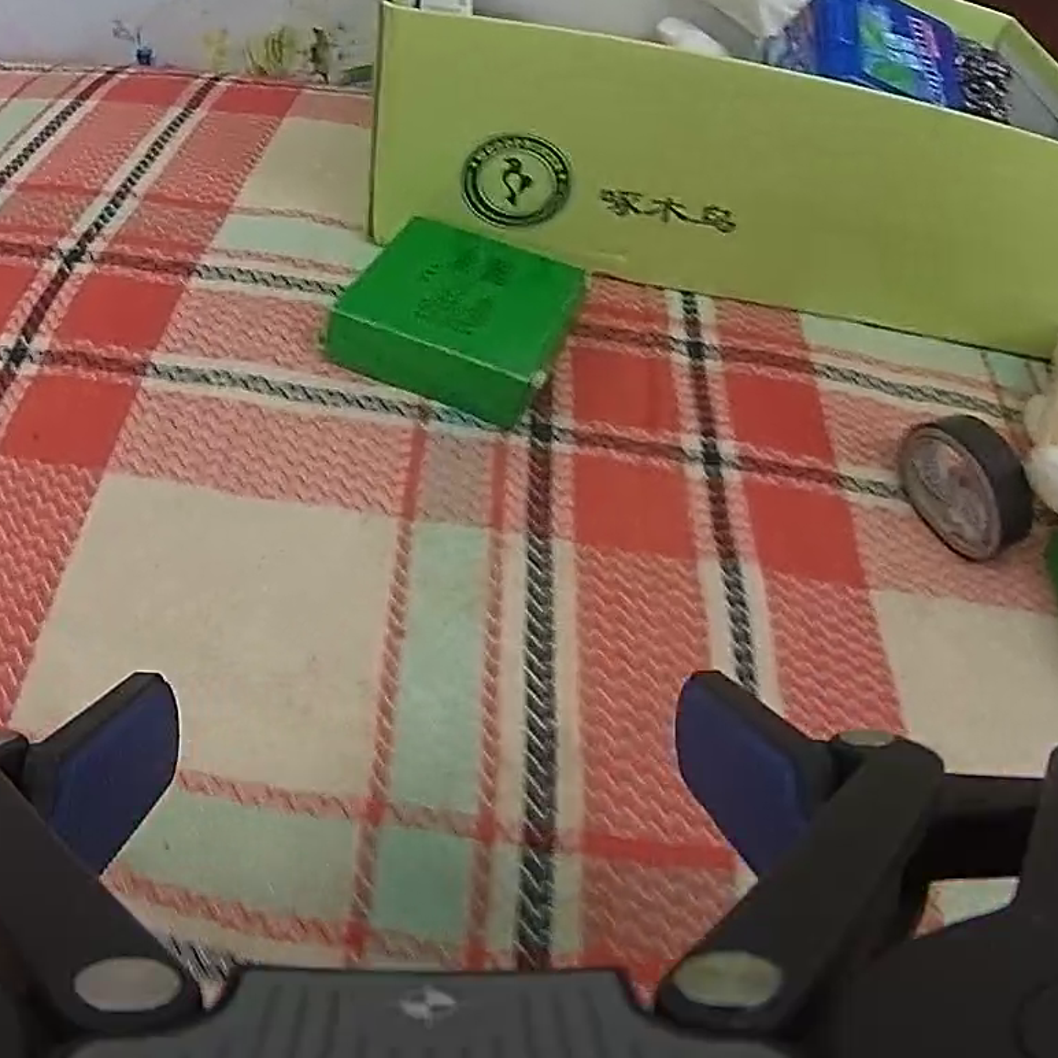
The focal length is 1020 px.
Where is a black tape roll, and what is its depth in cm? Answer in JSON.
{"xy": [962, 485], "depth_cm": 26.4}
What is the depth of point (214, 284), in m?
0.317
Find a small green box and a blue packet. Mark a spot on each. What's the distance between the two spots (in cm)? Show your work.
Small green box: at (457, 315), depth ≈ 28.6 cm
Blue packet: at (875, 39), depth ≈ 29.0 cm
Offset across the image ≈ 16.7 cm
Depth offset = 29.0 - 28.6 = 0.4 cm
Straight-line distance = √(offset across the image² + depth offset²) = √(16.7² + 0.4²) = 16.7 cm
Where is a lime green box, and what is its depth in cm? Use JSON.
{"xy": [769, 198], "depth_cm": 31.3}
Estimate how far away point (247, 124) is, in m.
0.401
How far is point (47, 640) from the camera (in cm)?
21.6
